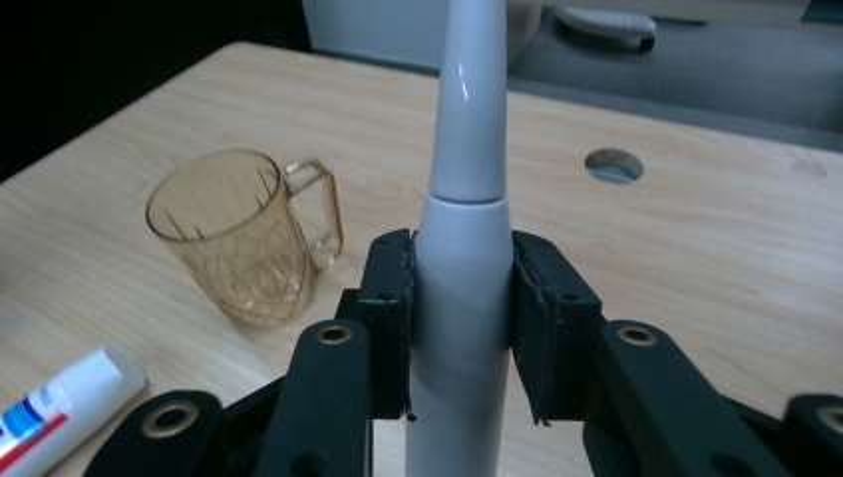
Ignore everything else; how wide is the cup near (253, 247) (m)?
about 0.100 m
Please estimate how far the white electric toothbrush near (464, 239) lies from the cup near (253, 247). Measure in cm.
about 18.6 cm
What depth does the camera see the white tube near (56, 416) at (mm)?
about 236 mm
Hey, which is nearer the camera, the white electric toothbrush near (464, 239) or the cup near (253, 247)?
the white electric toothbrush
